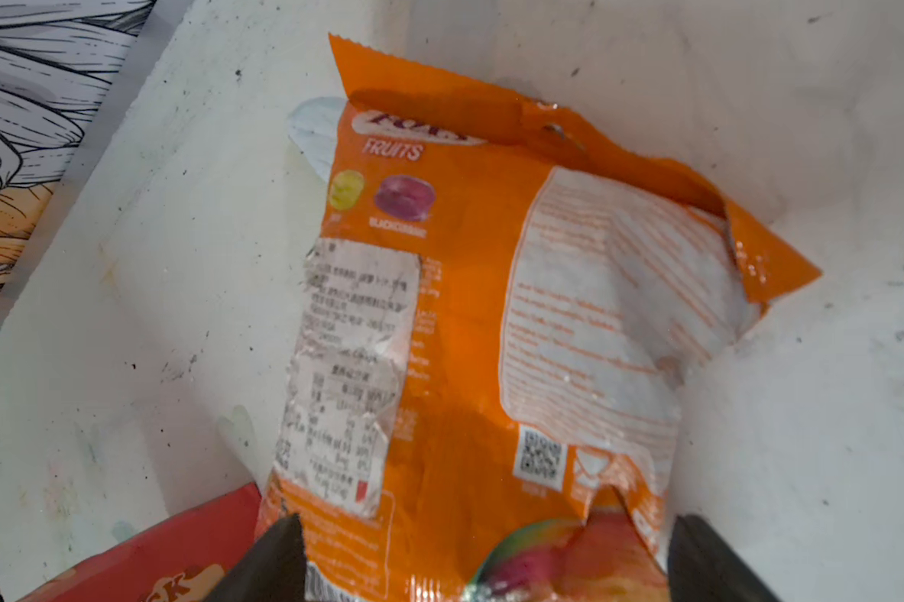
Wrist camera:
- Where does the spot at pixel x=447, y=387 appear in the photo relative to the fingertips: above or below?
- above
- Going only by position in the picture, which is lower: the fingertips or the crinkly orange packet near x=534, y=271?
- the fingertips
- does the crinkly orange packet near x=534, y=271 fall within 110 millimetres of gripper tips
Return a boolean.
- true
